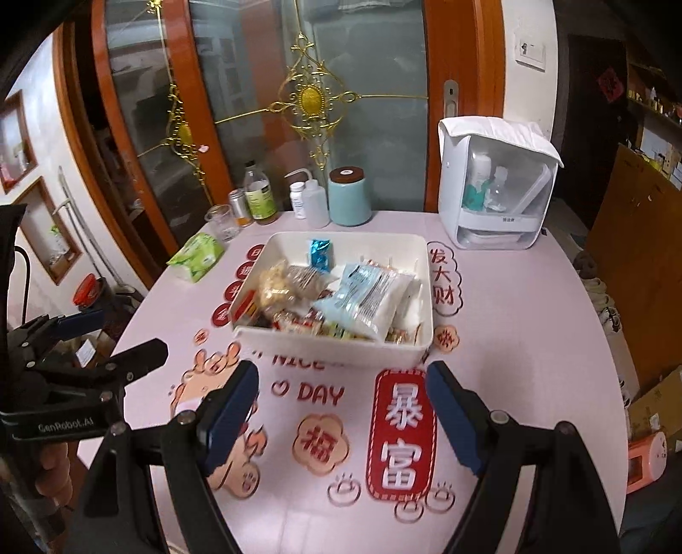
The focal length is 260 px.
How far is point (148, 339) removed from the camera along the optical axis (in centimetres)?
46.9

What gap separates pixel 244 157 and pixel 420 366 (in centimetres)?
71.8

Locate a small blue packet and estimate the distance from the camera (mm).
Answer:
[321, 252], 509 mm

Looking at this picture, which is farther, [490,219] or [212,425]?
[490,219]

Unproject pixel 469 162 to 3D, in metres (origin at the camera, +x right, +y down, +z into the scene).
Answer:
(0.242, -0.248, 0.404)

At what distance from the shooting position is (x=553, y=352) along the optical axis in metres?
0.351

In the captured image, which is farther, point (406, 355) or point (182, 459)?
point (406, 355)

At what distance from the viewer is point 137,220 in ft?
3.398

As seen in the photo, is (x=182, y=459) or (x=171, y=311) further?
(x=171, y=311)

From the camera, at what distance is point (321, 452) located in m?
0.310

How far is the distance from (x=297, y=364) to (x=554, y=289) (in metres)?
0.565

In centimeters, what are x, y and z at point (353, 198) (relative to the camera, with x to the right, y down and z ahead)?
(2.7, -22.7, 59.6)

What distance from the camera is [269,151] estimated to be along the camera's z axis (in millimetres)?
642

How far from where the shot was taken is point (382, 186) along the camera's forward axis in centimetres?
68.4

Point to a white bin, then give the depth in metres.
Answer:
(333, 347), 0.353 metres

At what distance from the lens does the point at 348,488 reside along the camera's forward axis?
0.271m

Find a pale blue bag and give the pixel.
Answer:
(362, 296)

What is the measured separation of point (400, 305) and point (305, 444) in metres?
0.271

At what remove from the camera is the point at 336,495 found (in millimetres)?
266

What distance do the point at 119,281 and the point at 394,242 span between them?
5.496ft
